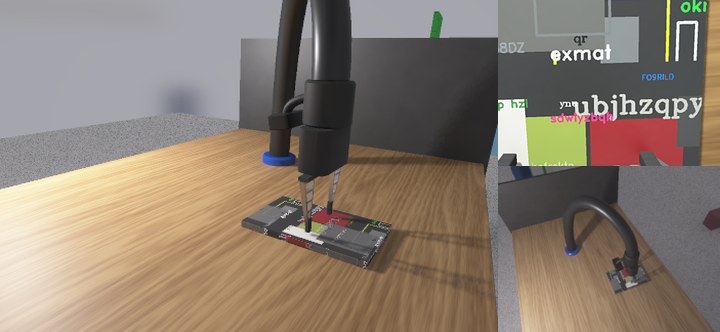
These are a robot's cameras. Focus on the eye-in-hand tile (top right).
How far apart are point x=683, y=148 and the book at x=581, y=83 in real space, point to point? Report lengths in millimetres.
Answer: 73 millimetres
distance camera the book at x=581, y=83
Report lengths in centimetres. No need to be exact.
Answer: 15 centimetres
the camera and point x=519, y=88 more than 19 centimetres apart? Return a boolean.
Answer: false
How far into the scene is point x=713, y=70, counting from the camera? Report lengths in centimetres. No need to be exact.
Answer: 16 centimetres
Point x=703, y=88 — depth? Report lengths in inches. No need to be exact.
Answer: 7 inches
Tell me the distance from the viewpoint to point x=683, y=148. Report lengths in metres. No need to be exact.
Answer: 0.16 metres
